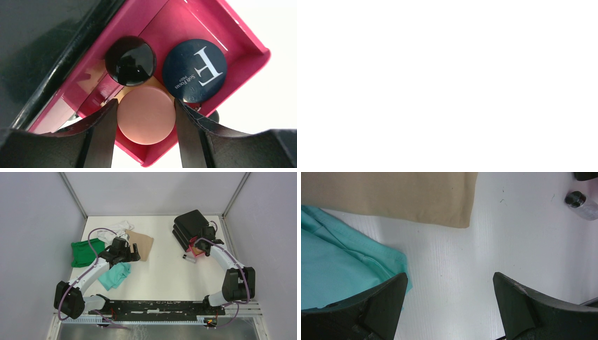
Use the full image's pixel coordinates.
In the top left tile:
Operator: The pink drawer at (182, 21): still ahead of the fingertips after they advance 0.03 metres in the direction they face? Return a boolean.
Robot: true
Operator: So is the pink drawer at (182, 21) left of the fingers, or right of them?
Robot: Looks like right.
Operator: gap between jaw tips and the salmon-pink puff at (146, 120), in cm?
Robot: 2.3 centimetres away.
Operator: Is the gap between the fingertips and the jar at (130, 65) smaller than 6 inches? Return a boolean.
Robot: true
